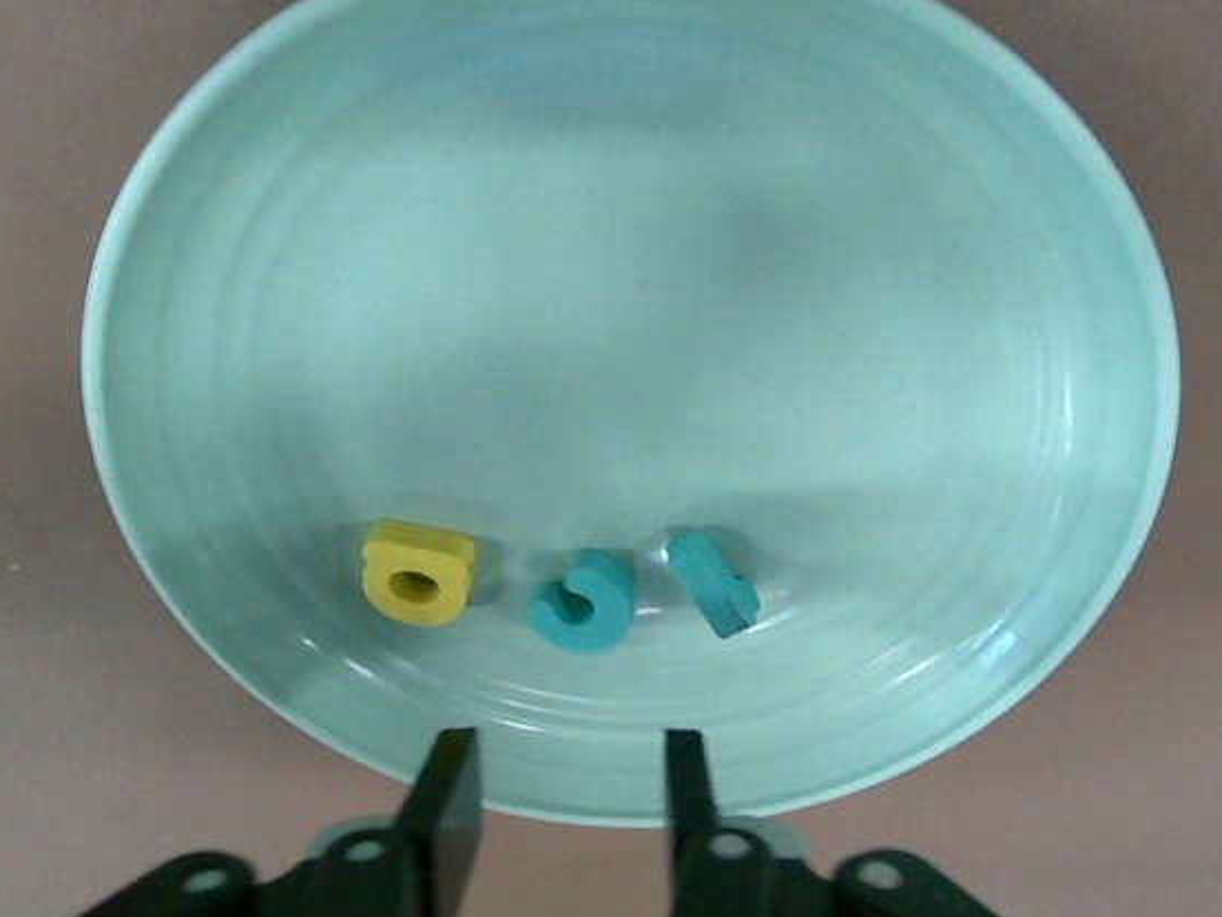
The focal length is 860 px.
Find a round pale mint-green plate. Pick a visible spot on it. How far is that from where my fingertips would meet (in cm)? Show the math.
Where the fingertips would meet: pixel (568, 777), depth ≈ 16.4 cm
Round pale mint-green plate: pixel (638, 178), depth ≈ 14.8 cm
Ahead = object depth - fingertip depth = 14.8 - 16.4 = -1.6 cm
Right of the fingertips ≈ 1.3 cm
Down from the fingertips ≈ -11.0 cm
Total distance = √(ahead² + right² + down²) = √((-1.6)² + 1.3² + (-11.0)²) = 11.2 cm
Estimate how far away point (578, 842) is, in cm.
26.8
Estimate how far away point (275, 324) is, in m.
0.16
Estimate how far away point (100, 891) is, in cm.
29.2
